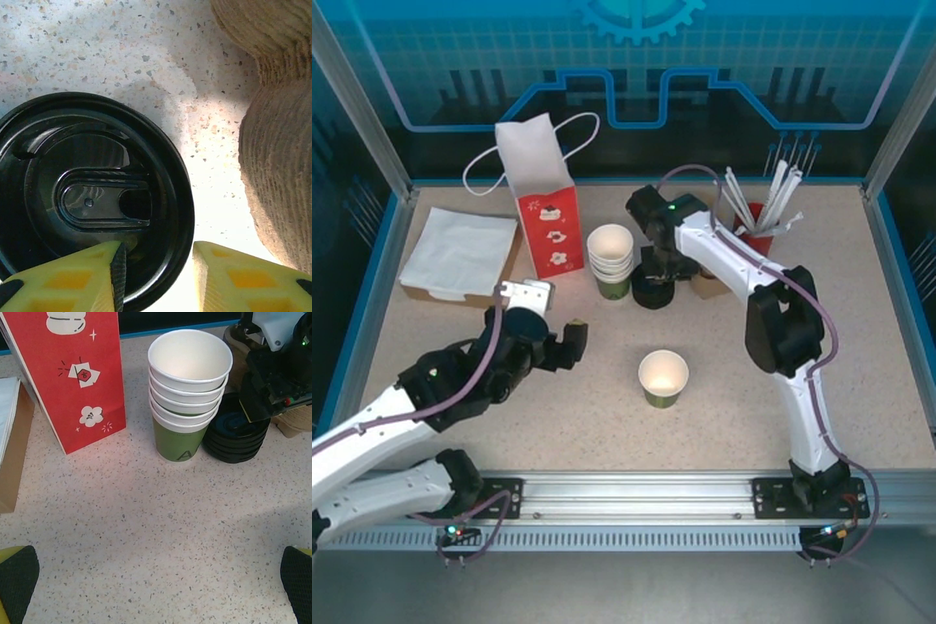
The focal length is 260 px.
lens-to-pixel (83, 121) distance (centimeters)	10.6
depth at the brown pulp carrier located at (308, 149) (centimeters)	7.2
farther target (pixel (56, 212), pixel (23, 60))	pixel (23, 60)
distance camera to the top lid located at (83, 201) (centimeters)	12.0
